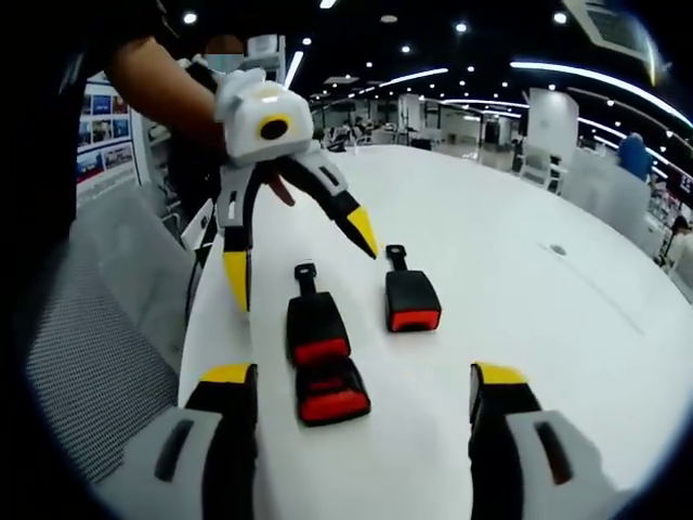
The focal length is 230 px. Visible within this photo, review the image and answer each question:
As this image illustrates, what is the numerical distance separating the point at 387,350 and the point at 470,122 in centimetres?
674.6

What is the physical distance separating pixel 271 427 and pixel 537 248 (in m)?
0.472

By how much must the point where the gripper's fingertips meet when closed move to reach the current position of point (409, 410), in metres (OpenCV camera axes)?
(0.038, 0.049, 0.020)

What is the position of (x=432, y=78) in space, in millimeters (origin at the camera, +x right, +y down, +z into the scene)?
(2176, -5199, 4500)

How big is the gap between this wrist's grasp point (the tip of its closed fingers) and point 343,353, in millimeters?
49

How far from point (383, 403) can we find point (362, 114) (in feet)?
22.658

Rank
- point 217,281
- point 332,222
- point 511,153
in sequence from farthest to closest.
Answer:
point 511,153 > point 332,222 > point 217,281

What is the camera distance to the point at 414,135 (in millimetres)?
5151

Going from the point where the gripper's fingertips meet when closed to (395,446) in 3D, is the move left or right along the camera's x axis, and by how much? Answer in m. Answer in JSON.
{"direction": "right", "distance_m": 0.025}

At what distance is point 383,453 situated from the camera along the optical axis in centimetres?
11.8

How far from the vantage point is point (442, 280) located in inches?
10.63

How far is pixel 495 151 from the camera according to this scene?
4.542m

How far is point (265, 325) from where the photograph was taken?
0.222 m

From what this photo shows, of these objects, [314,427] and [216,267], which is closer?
[314,427]

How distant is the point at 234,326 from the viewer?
8.61 inches

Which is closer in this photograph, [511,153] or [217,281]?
[217,281]

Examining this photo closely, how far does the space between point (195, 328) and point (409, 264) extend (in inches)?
11.19

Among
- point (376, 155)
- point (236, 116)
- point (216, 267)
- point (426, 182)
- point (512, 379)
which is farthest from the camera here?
point (376, 155)

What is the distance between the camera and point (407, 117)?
5.107 metres

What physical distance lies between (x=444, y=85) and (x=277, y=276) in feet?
23.152

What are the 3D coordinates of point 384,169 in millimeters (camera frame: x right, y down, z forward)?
(115, -361, 805)

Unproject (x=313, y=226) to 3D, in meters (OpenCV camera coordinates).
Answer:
(-0.075, -0.070, 0.409)

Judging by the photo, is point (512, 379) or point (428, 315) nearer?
point (512, 379)

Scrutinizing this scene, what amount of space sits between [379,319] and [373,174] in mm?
622

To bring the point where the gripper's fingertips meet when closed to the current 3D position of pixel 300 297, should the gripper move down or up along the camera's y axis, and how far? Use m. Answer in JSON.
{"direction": "up", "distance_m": 0.030}

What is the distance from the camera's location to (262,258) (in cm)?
32.9

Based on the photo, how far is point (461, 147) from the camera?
195.15 inches
